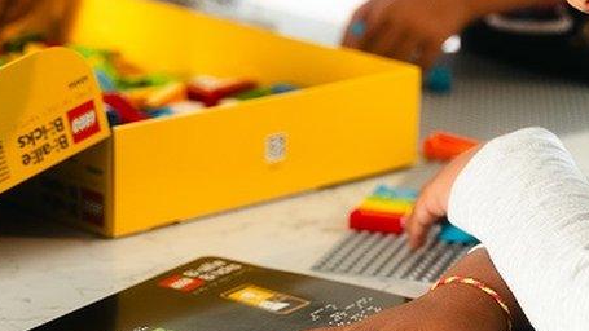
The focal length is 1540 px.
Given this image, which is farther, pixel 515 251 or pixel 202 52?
pixel 202 52

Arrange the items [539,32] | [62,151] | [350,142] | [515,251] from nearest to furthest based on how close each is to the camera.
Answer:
[515,251], [62,151], [350,142], [539,32]

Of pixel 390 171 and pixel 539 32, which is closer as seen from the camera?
pixel 390 171

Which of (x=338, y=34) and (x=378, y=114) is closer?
(x=378, y=114)

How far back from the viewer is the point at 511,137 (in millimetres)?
1007

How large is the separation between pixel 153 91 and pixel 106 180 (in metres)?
0.24

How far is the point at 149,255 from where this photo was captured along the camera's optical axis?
1120 mm

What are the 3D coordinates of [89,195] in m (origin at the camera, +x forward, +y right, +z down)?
(1.16, -0.15, 0.02)

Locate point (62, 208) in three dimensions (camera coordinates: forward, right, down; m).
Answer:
(1.19, -0.18, 0.03)

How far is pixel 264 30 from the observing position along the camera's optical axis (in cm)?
148

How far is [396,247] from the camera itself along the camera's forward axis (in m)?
1.15

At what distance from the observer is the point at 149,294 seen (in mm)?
1025

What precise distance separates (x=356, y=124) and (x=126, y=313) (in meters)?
0.37

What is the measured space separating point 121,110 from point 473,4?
1.66ft

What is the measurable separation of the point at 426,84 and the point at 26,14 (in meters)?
0.43

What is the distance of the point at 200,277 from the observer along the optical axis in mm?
1055

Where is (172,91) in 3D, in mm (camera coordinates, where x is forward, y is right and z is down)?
(1359, -107, -65)

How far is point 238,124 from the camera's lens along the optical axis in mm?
1199

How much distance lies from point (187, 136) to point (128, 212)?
0.07 m

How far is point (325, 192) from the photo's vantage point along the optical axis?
128 centimetres

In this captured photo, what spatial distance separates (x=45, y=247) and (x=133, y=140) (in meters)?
0.10

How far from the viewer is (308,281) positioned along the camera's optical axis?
1.05 meters

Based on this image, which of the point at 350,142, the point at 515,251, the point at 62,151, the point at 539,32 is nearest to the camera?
the point at 515,251
